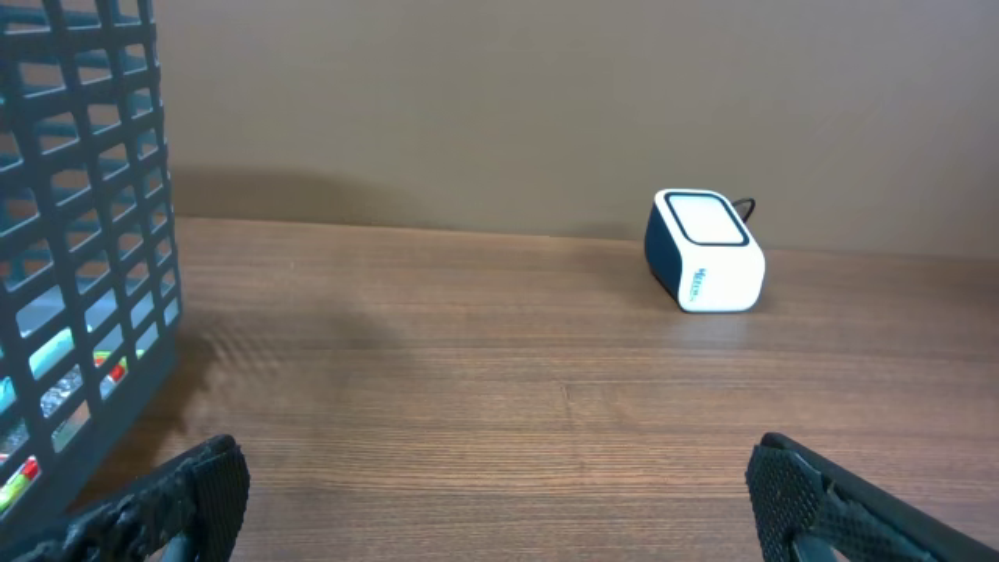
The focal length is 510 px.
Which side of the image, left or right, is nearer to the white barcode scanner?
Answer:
Right.
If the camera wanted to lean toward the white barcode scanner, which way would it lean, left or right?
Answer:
Right.
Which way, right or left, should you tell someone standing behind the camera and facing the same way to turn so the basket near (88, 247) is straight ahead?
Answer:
Left.
